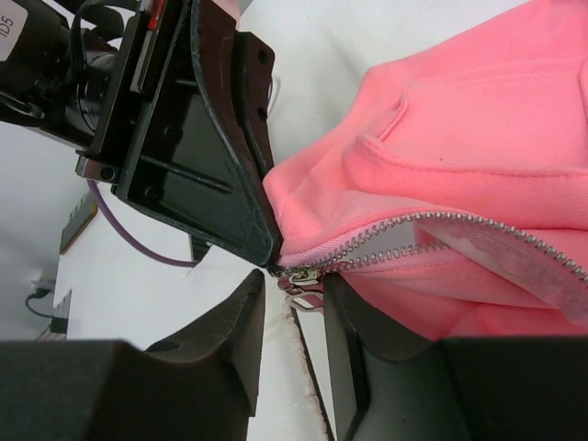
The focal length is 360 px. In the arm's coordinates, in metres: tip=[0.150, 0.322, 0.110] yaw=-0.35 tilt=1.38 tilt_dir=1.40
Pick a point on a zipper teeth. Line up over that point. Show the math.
Zipper teeth: at (333, 262)
Going straight down, the gripper lands at: (293, 279)
Error right in the picture ≈ 0.025 m
Error up in the picture ≈ -0.001 m
Picture right, in the arm's axes = (cos(yaw), sin(yaw)) = (cos(-0.35), sin(-0.35)) = (0.939, -0.343)
Picture up, in the arm's axes = (-sin(yaw), cos(yaw)) = (0.343, 0.939)
Move = error right × picture right + error up × picture up = 0.025 × (0.939, -0.343) + (-0.001) × (0.343, 0.939) = (0.023, -0.010) m
New position = tip + move = (0.150, 0.322) + (0.023, -0.010) = (0.173, 0.312) m
Distance to move = √(0.023² + (-0.010)²) = 0.025 m
Lined up before the move (within 0.02 m)? 0.025 ≥ 0.02, so no
